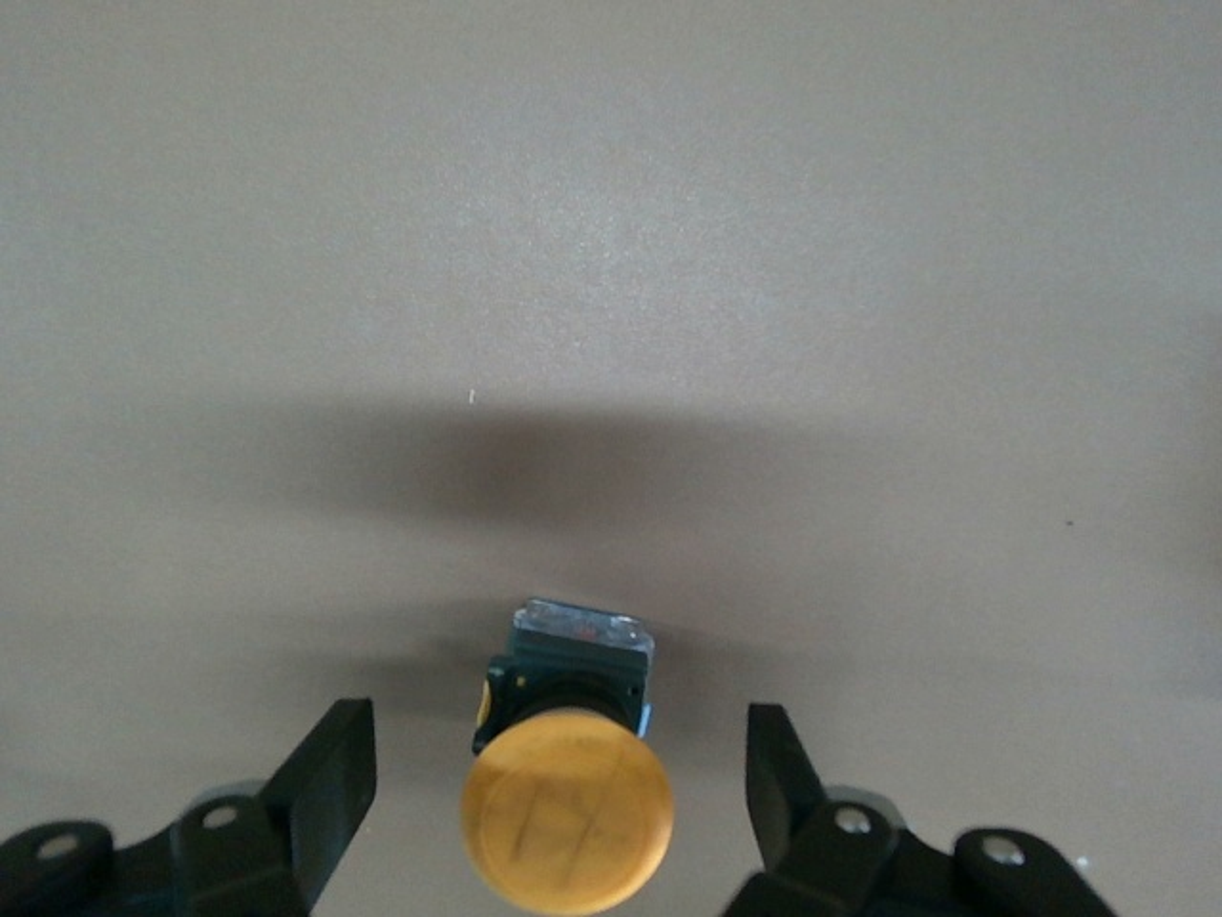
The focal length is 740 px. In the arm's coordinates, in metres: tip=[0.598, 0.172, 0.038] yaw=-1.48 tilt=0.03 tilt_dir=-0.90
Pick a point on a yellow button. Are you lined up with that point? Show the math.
Yellow button: at (568, 807)
Going straight down, the gripper lands at: (567, 730)
Gap right in the image ≈ 0.001 m
Gap up in the image ≈ 0.002 m
Image right, in the arm's axes = (cos(yaw), sin(yaw)) = (cos(-1.48), sin(-1.48)) = (0.091, -0.996)
Image up, in the arm's axes = (-sin(yaw), cos(yaw)) = (0.996, 0.091)
Move = gap right × image right + gap up × image up = 0.001 × (0.091, -0.996) + 0.002 × (0.996, 0.091) = (0.002, -0.001) m
Goal = tip + move = (0.598, 0.172) + (0.002, -0.001) = (0.600, 0.171) m
Distance to move = √(0.002² + (-0.001)²) = 0.002 m
Lined up (within 0.02 m)? 0.002 < 0.02, so yes
